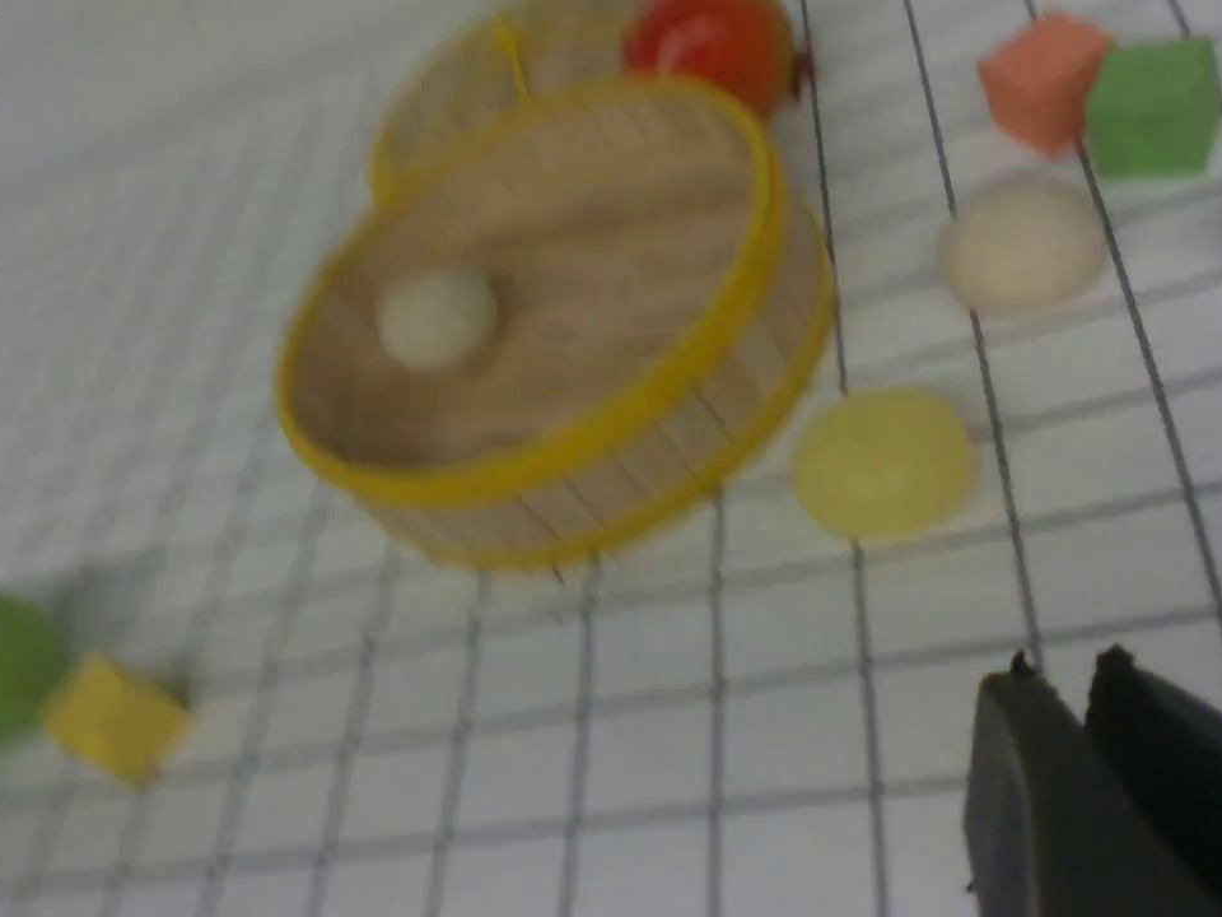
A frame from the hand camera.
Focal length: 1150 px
From the image, the width of the yellow bun seen at (884, 462) is estimated at 2.2 in.
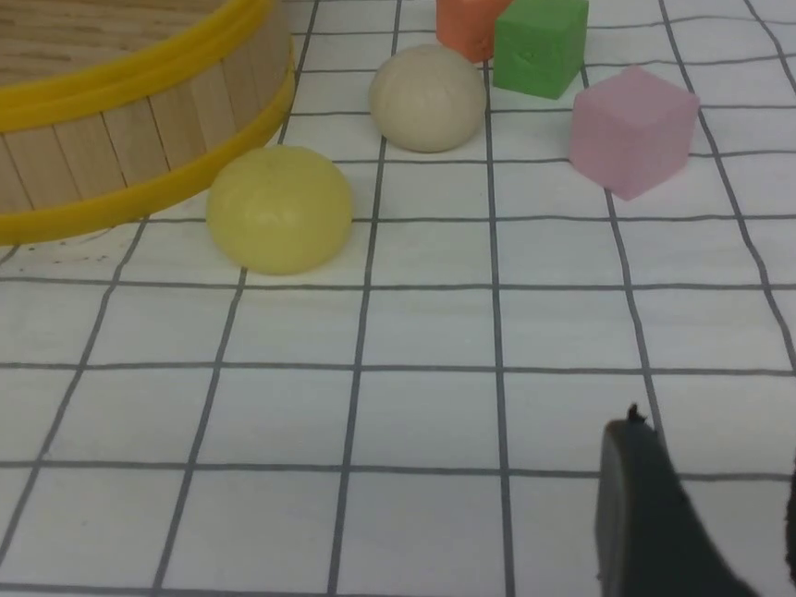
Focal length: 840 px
From the image, the width of the cream bun seen at (428, 98) is estimated at 2.0 in.
